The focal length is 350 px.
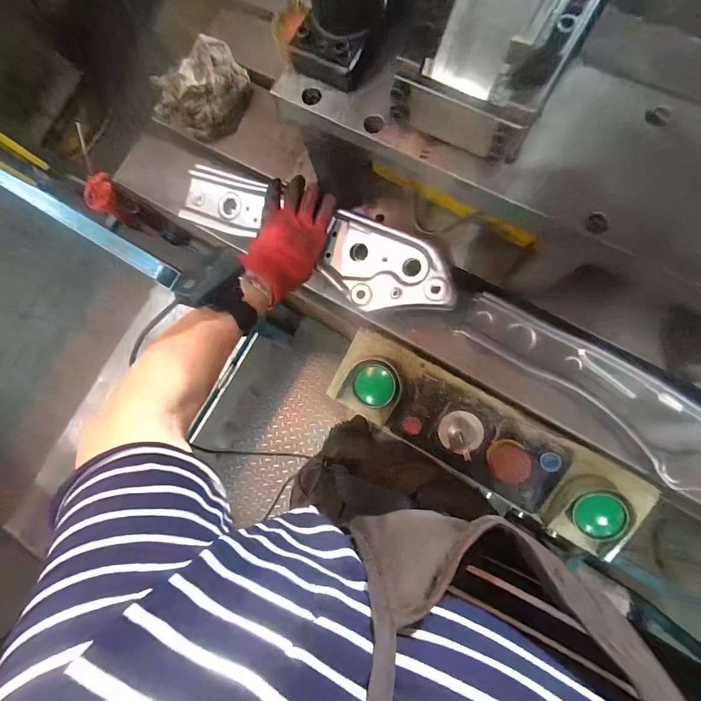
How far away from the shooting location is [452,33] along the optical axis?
0.287 metres

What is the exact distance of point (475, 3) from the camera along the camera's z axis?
0.270 metres

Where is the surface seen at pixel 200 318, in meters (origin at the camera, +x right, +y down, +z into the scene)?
(-0.149, -0.032, 0.349)

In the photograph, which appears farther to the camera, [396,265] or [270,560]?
[396,265]

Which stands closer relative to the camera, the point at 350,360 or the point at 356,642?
the point at 356,642

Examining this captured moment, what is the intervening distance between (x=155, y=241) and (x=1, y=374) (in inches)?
35.41

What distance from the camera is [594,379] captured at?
0.507 m

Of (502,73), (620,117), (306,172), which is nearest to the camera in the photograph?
(502,73)

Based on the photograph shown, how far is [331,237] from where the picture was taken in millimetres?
491

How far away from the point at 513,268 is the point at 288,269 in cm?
32.0

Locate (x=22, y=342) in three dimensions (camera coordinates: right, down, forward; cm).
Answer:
(-109.7, -2.7, 117.3)

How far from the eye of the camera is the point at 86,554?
179mm

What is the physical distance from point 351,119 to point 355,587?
0.416m

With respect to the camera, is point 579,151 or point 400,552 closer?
point 400,552

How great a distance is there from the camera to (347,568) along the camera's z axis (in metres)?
0.220

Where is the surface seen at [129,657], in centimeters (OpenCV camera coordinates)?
(-8.5, 11.8, 13.5)

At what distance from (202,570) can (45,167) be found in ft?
2.572

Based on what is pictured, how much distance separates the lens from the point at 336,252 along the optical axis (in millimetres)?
492

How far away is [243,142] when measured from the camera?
0.647 meters

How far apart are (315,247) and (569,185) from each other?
32.5cm

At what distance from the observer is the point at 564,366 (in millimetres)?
516

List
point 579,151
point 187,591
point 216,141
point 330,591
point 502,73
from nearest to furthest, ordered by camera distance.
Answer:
point 187,591 → point 330,591 → point 502,73 → point 579,151 → point 216,141

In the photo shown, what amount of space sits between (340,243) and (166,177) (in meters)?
0.491
